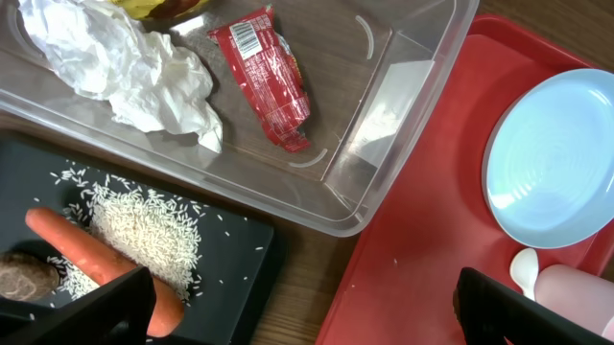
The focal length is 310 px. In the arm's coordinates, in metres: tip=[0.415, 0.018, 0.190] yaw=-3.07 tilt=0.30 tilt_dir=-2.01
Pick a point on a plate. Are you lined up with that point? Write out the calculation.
Plate: pixel (549, 163)
Where the gripper would land: (274, 168)
Gap right in the image ≈ 0.293 m
Gap up in the image ≈ 0.001 m
Image right, in the arm's axes = (cos(yaw), sin(yaw)) = (cos(-3.07), sin(-3.07)) = (-0.997, -0.072)
Image up, in the arm's axes = (-sin(yaw), cos(yaw)) = (0.072, -0.997)
Move = gap right × image right + gap up × image up = 0.293 × (-0.997, -0.072) + 0.001 × (0.072, -0.997) = (-0.292, -0.022) m
Goal = tip + move = (0.415, 0.018) + (-0.292, -0.022) = (0.123, -0.004) m
Distance to move = √((-0.292)² + (-0.022)²) = 0.293 m
Lined up (within 0.02 m)? 0.293 ≥ 0.02, so no
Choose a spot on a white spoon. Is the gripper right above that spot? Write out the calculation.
White spoon: pixel (525, 264)
Where the gripper would land: (274, 168)
Gap right in the image ≈ 0.282 m
Gap up in the image ≈ -0.114 m
Image right, in the arm's axes = (cos(yaw), sin(yaw)) = (cos(-3.07), sin(-3.07)) = (-0.997, -0.072)
Image up, in the arm's axes = (-sin(yaw), cos(yaw)) = (0.072, -0.997)
Move = gap right × image right + gap up × image up = 0.282 × (-0.997, -0.072) + (-0.114) × (0.072, -0.997) = (-0.289, 0.093) m
Goal = tip + move = (0.415, 0.018) + (-0.289, 0.093) = (0.126, 0.111) m
Distance to move = √((-0.289)² + 0.093²) = 0.304 m
Lined up (within 0.02 m)? 0.304 ≥ 0.02, so no
